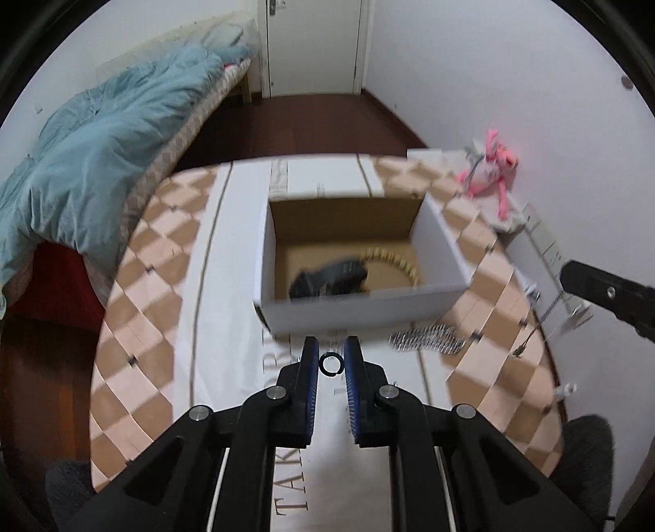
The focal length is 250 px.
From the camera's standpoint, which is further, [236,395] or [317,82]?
[317,82]

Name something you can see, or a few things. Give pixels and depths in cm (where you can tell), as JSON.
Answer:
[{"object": "open white cardboard box", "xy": [369, 311], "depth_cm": 20.9}, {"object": "wooden bead bracelet", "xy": [392, 261]}, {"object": "thick silver chain", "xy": [428, 338]}, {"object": "black band", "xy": [332, 278]}, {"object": "small black ring", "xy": [330, 363]}, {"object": "teal quilt", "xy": [89, 164]}]

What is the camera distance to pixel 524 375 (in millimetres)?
213

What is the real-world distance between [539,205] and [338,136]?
3.890 feet

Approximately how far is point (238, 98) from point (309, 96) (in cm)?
66.5

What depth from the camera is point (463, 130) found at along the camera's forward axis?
2.865 ft

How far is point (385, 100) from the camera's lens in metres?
1.562

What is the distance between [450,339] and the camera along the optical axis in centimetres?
24.0

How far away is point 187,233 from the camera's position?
30.3cm

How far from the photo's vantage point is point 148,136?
1.206ft

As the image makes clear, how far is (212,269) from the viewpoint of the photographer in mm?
274

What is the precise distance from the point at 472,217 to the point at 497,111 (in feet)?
2.401

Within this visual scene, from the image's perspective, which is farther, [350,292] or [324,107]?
[324,107]

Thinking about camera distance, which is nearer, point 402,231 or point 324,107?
point 402,231

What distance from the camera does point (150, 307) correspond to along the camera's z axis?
0.787ft

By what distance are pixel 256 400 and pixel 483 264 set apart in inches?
13.12

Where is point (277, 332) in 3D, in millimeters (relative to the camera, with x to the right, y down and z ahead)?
(-49, 51, 230)

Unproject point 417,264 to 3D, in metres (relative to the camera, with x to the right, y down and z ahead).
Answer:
(0.106, -0.017, 0.289)
